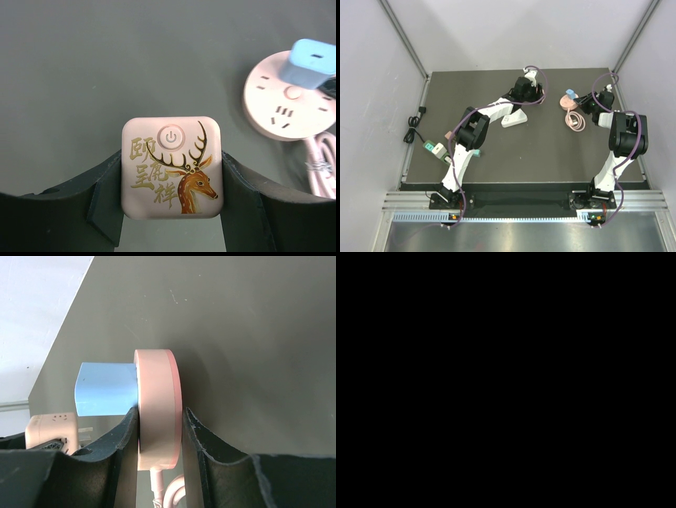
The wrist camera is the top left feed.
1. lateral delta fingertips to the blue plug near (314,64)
128 mm to the right
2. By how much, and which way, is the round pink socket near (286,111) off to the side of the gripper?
122 mm to the right
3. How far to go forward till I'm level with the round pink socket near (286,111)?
72 mm
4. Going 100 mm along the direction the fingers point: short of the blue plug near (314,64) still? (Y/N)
N
